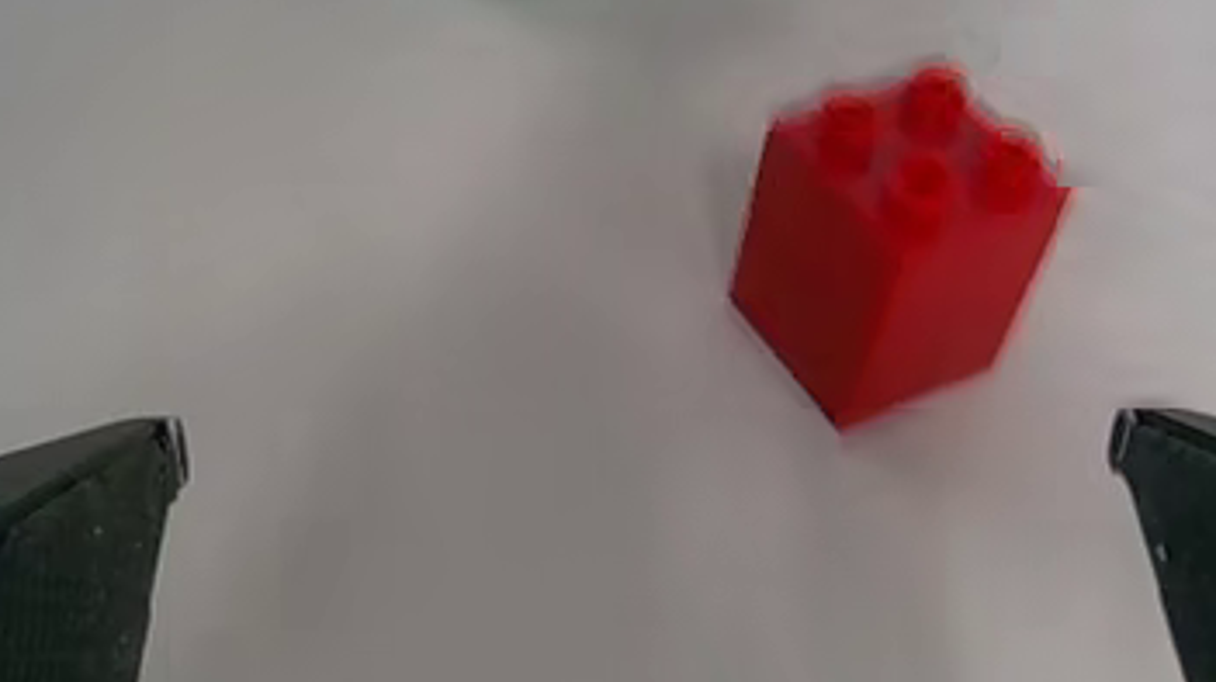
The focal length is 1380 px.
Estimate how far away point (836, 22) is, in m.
0.272
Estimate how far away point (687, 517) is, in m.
0.188
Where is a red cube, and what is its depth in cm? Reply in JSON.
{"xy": [902, 223], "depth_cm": 17.8}
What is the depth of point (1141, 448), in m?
0.101
